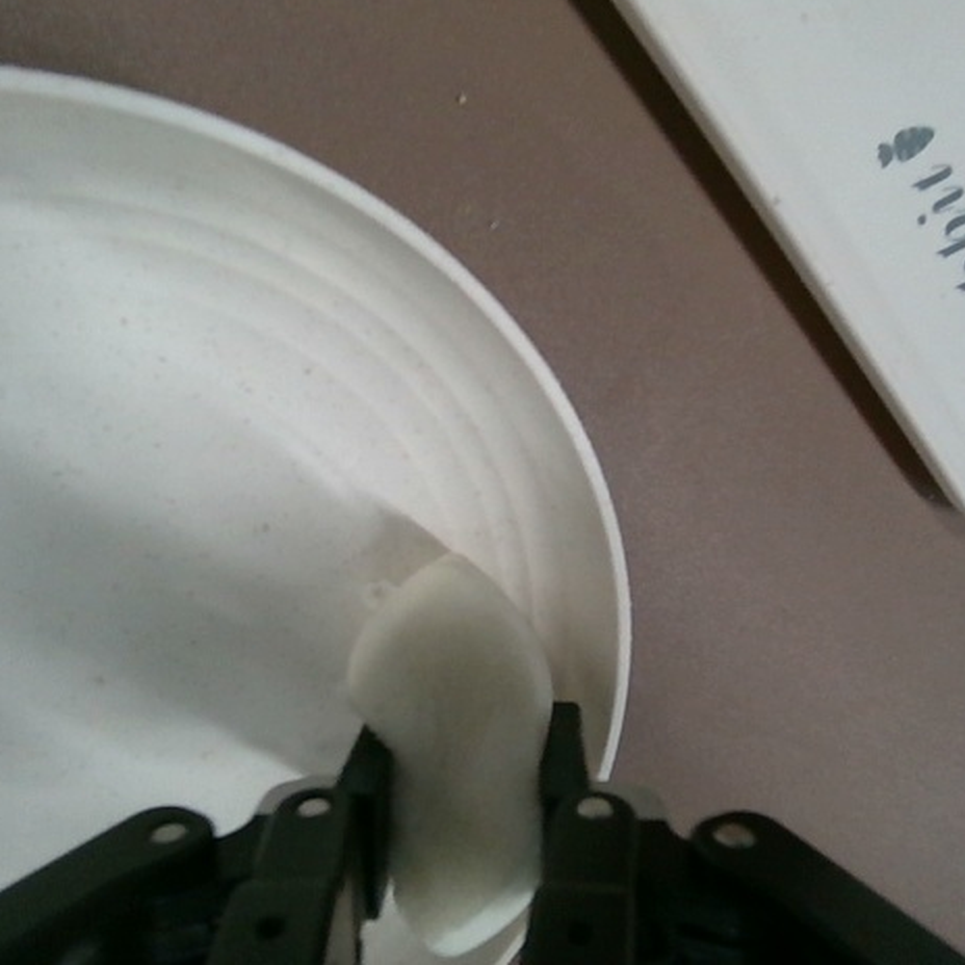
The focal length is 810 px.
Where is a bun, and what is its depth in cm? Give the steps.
Location: (452, 755)
Edge pixels: (423, 568), (504, 927)
Size in the image = √((504 - 423)² + (927 - 568)²) = 368 px
True size ≈ 6.3 cm
Depth = focal length · true size / size in the image = 810 · 6.3 / 368 = 13.9 cm
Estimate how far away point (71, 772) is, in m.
0.151
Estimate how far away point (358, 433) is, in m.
0.153
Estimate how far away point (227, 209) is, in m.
0.133
